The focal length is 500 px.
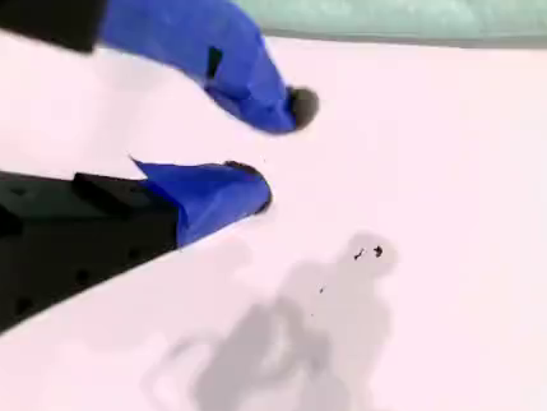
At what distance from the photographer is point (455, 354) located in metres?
0.13

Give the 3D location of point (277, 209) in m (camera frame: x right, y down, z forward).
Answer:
(0.001, 0.002, 0.171)

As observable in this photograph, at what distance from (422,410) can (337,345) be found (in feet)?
0.10

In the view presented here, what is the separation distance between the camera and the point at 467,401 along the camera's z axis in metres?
0.13

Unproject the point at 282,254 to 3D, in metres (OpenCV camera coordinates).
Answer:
(0.003, 0.016, 0.167)

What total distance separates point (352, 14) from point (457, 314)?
96 mm

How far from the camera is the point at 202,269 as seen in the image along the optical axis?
188mm

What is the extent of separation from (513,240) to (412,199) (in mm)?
30

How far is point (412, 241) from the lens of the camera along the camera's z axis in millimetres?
141

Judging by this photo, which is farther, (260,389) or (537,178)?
(260,389)

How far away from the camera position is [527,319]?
12.0cm

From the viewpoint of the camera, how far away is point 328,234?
158 millimetres

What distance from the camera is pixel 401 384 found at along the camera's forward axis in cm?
13.8

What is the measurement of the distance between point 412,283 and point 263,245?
2.15 inches

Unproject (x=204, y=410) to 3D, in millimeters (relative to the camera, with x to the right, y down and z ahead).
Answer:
(-25, 75, 183)

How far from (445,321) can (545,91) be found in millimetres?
65

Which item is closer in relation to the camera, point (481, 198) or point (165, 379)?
point (481, 198)

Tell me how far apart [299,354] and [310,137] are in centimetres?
7.1

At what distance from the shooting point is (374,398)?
0.468ft

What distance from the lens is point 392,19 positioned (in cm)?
15.1
